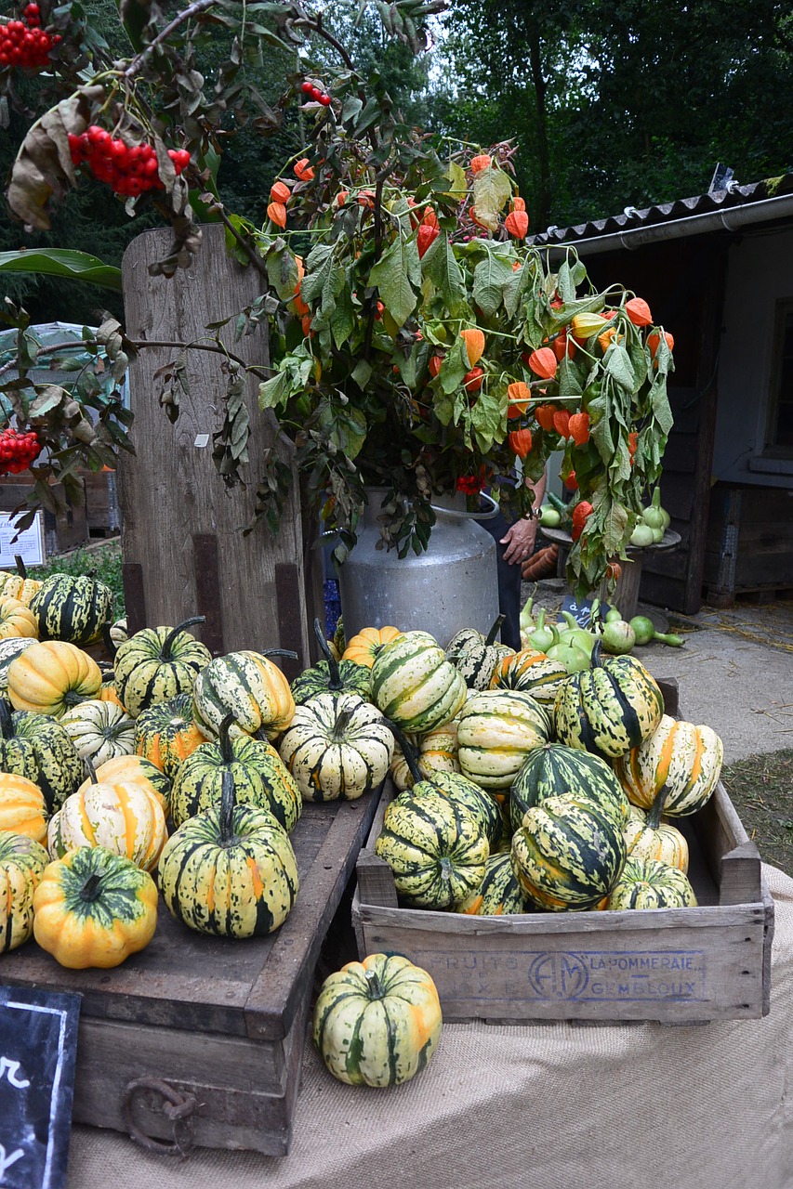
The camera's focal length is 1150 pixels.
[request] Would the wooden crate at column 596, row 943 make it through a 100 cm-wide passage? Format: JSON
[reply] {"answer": true}
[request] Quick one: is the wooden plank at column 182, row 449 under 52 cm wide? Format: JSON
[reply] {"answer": true}
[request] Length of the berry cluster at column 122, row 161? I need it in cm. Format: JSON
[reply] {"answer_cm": 9.1}
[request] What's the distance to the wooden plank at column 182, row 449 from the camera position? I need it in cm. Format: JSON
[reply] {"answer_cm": 172.5}
